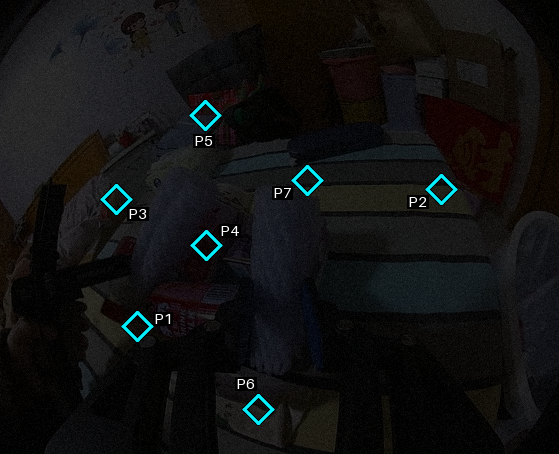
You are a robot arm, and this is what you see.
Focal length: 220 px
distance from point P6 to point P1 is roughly 6.3 inches
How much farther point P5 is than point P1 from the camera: 22.6 inches.
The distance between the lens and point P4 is 6.5 inches.
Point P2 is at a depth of 7.0 inches.
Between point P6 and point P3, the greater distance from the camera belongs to point P3.
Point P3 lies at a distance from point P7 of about 45.9 inches.
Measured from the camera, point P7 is 10.1 inches away.
